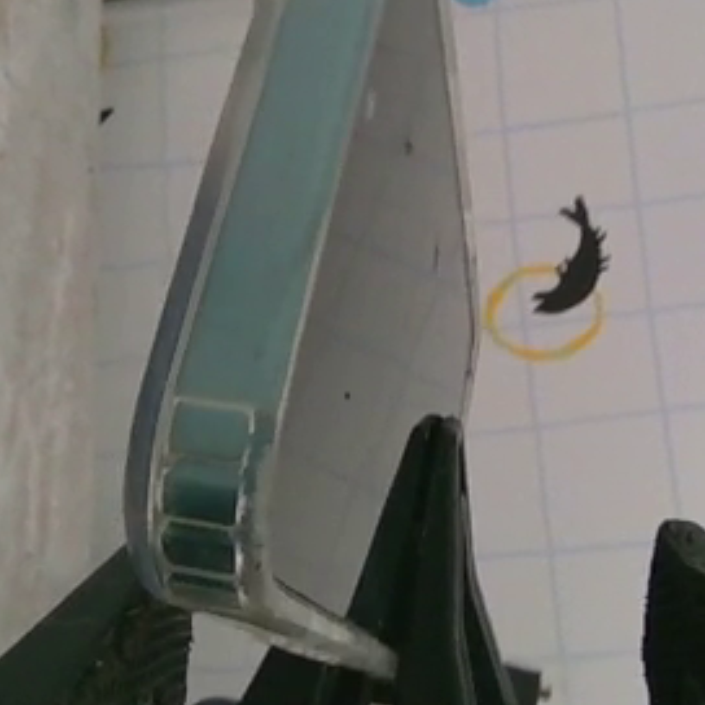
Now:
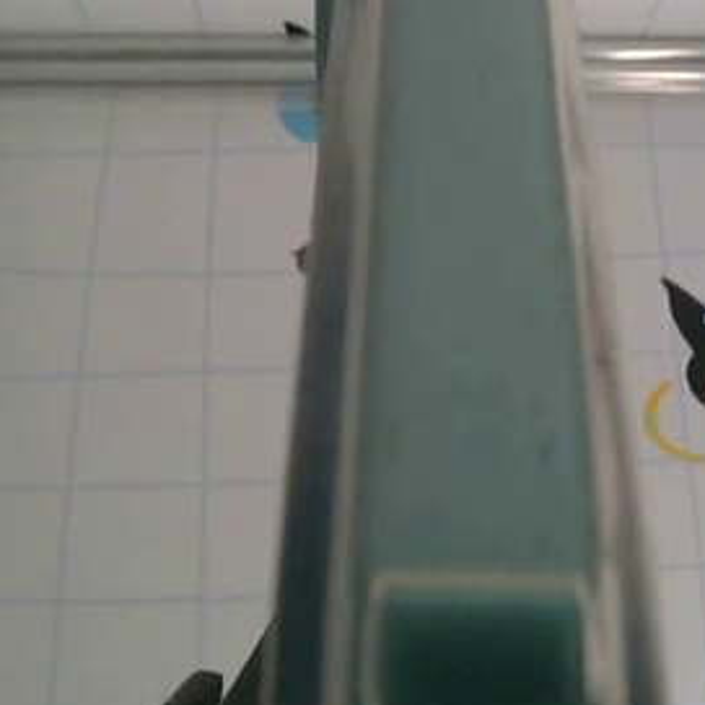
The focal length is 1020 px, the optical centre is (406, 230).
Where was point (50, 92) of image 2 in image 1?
out of view
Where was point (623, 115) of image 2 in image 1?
out of view
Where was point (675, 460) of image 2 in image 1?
out of view
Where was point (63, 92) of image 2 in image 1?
out of view
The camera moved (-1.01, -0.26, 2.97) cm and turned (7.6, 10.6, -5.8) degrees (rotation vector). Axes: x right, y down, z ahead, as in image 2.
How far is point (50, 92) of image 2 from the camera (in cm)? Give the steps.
Match in image 1: out of view, so can't triangulate
Estimated depth ≈ 73.6 cm
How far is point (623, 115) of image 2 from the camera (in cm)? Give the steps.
Match in image 1: out of view, so can't triangulate
Estimated depth ≈ 76.6 cm
